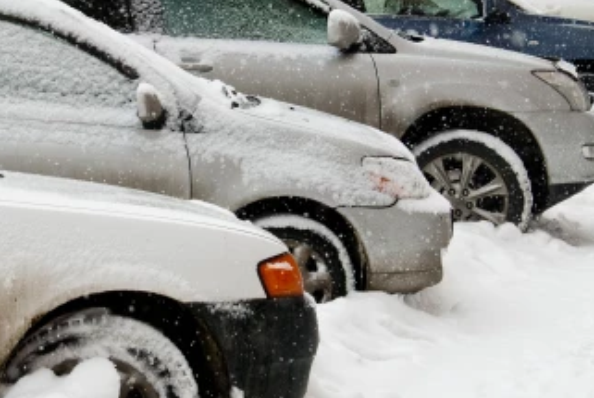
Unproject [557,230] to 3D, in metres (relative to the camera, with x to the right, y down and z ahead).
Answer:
(1.64, 0.20, 9.50)

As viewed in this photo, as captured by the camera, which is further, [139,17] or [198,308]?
[139,17]

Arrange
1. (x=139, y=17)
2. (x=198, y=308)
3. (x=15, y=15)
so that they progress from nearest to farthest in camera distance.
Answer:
(x=198, y=308)
(x=15, y=15)
(x=139, y=17)

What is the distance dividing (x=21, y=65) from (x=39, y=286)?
1.78m

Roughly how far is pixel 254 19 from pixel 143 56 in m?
2.02

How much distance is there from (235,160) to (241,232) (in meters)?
1.42

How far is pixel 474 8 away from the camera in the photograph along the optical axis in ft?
33.8

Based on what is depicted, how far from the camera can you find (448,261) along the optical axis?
7977 millimetres

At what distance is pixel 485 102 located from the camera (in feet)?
27.8

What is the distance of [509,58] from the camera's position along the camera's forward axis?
28.6 ft

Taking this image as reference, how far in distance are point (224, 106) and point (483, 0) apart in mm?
4461

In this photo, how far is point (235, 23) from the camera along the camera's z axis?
25.9ft

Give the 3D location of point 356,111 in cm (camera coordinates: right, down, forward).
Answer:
(32, -47, 812)

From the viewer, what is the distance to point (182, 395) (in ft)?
14.9

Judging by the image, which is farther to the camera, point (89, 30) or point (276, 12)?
point (276, 12)

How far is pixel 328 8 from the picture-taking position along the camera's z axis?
26.4 feet

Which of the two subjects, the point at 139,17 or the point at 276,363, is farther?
the point at 139,17

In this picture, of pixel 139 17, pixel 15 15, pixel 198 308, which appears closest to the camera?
pixel 198 308

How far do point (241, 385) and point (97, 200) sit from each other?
74 centimetres

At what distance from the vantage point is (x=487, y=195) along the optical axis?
8.72 meters

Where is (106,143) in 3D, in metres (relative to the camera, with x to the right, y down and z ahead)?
(-0.74, -0.22, 5.82)

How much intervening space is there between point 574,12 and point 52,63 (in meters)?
10.1

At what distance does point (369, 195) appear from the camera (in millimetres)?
6422
